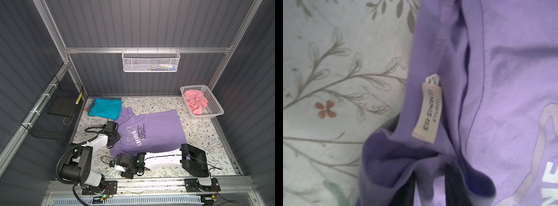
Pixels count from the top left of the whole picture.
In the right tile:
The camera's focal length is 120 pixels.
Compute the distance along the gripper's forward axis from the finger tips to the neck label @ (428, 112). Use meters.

About 0.011 m along the axis.

